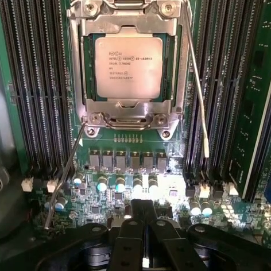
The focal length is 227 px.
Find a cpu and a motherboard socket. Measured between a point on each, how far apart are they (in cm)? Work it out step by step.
Cpu: at (128, 65), depth ≈ 14.5 cm
Motherboard socket: at (92, 108), depth ≈ 15.7 cm
Difference in the image plane ≈ 3.6 cm
Depth difference = 15.7 - 14.5 = 1.2 cm
Total distance = √(difference in the image plane² + depth difference²) = √(3.6² + 1.2²) = 3.8 cm
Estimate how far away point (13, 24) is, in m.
0.144
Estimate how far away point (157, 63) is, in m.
0.143
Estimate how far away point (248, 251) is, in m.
0.081
